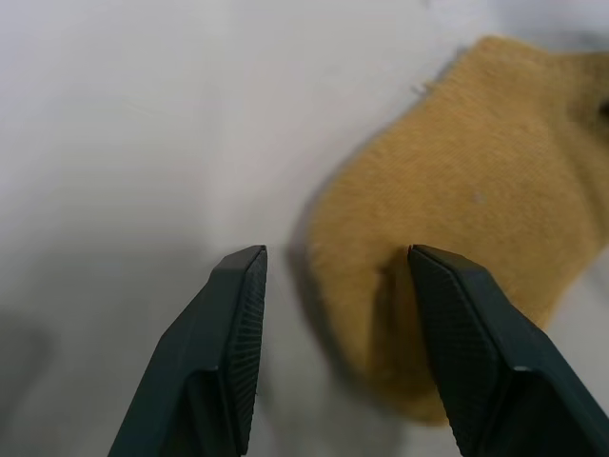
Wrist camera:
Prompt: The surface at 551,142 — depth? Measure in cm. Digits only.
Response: 12.8

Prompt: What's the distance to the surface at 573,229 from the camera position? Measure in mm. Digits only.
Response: 113

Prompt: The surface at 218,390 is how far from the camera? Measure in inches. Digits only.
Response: 2.4

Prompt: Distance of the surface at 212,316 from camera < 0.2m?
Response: Yes

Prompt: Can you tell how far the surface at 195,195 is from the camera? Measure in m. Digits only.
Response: 0.123

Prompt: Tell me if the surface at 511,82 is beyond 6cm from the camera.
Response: Yes

